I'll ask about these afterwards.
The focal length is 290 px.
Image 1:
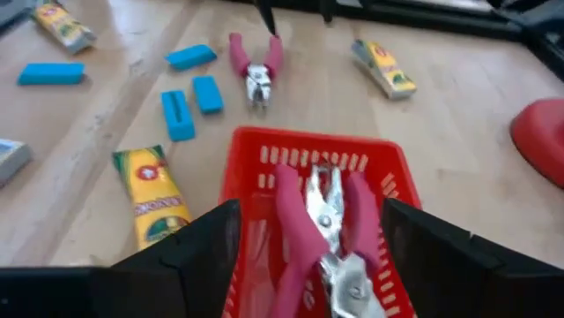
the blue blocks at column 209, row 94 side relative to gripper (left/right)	left
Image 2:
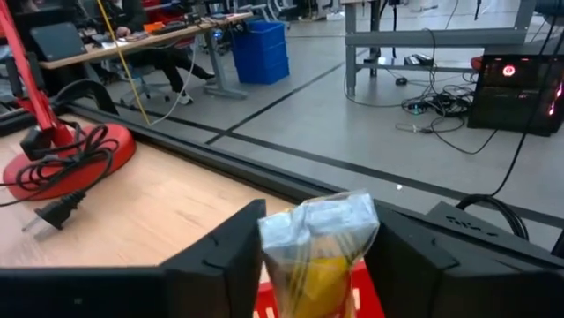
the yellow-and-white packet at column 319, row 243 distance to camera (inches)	3.0
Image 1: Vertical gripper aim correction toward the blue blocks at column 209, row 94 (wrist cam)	up
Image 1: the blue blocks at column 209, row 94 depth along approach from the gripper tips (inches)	7.4
